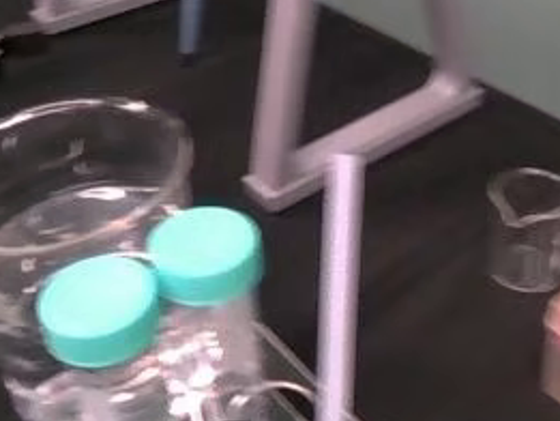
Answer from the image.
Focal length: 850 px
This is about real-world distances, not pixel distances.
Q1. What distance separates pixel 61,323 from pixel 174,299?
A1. Approx. 3.5 centimeters.

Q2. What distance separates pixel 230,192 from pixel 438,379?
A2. Approx. 17.4 centimeters.

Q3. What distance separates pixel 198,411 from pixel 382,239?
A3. Approx. 18.6 centimeters.

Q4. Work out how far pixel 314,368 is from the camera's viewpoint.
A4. Approx. 38.9 centimeters.

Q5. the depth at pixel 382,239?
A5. Approx. 44.9 centimeters.

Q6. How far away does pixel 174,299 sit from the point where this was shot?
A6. Approx. 27.1 centimeters.

